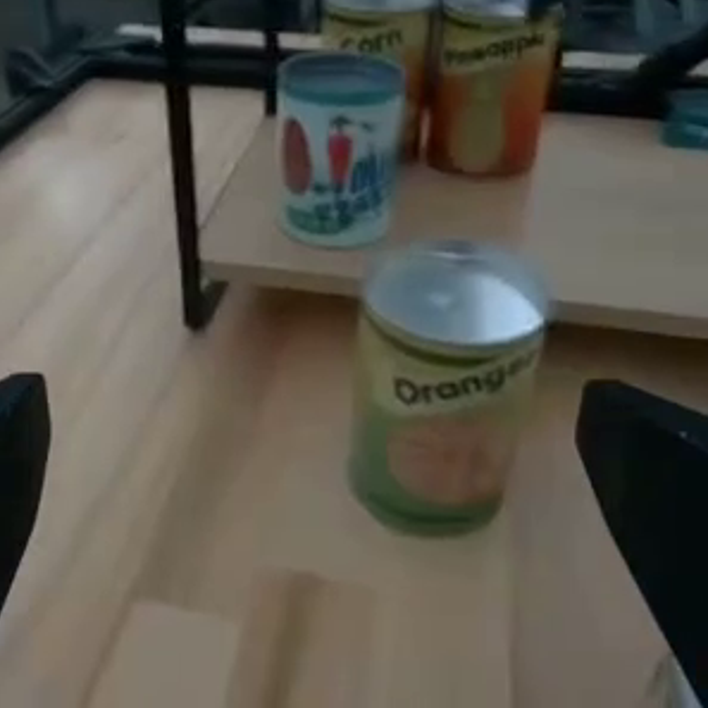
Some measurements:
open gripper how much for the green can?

2.4 inches.

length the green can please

4.5 inches.

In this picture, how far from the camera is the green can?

10.4 inches.

